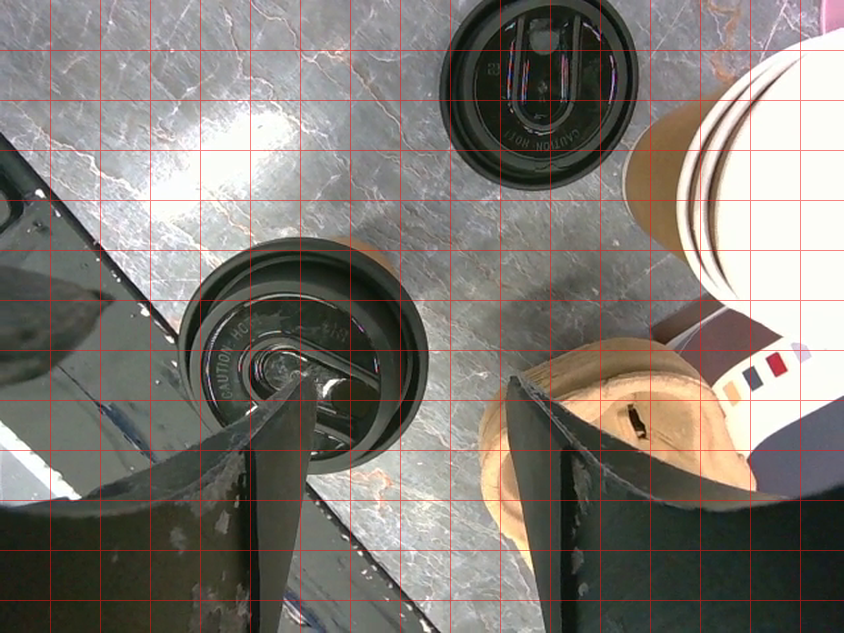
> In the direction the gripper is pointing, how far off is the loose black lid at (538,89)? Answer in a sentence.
Along where the gripper points, the separation between its tips and the loose black lid at (538,89) is 5.5 inches.
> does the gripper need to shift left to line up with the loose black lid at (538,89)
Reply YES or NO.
NO.
